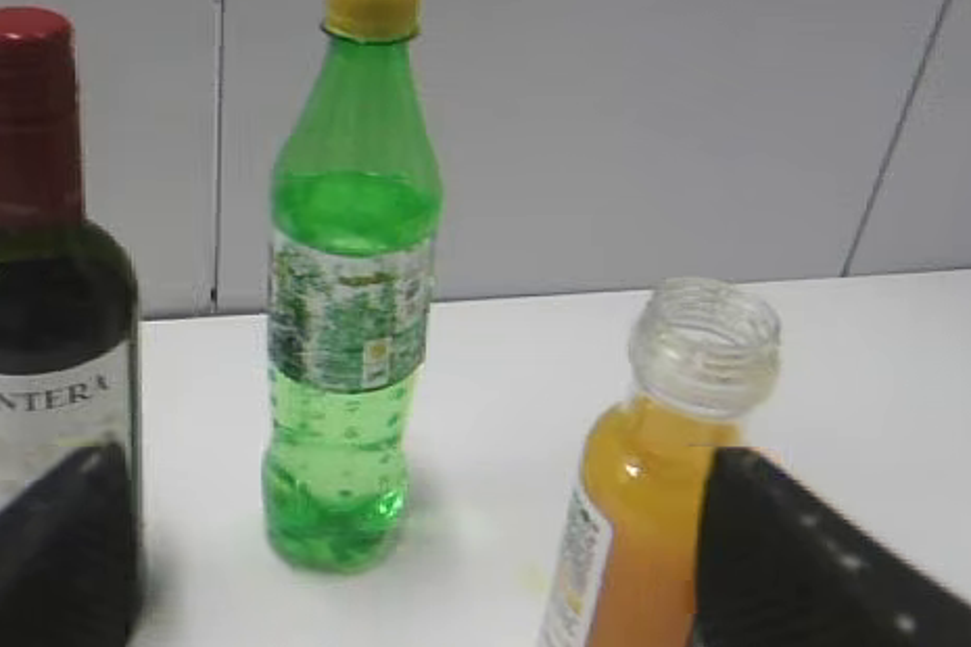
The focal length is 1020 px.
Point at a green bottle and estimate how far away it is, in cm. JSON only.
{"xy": [353, 282], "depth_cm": 36.0}
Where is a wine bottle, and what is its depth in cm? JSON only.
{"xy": [40, 303], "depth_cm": 32.4}
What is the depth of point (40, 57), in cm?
29.3
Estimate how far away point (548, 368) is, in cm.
58.1
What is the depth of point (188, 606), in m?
0.422
